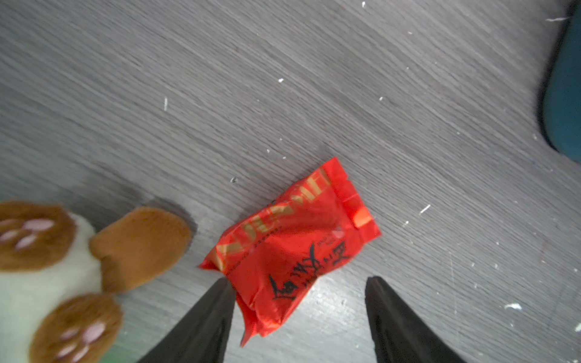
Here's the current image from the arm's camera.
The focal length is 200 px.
can u tell if the small brown-and-white plush toy is left or right of gripper
(1) left
(2) right
Answer: 1
Question for the scene: gripper goes 5 centimetres ahead in its facing direction — is the red tea bag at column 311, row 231 still beyond it?
(1) No
(2) Yes
Answer: 1
L/R offset to the red tea bag from the tips?
Answer: right 0.9 centimetres
